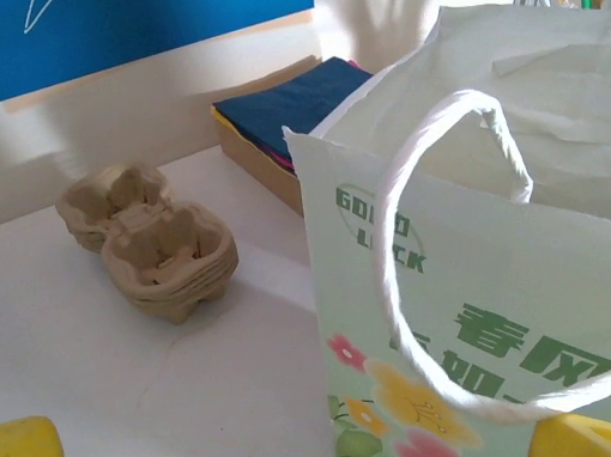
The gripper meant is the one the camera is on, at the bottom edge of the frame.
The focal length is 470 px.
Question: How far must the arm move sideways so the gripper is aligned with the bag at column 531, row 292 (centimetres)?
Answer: 6.3 cm right

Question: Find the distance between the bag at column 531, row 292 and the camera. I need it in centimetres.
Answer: About 12.3 cm

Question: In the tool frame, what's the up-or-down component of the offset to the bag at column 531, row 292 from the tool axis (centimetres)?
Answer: 1.2 cm up

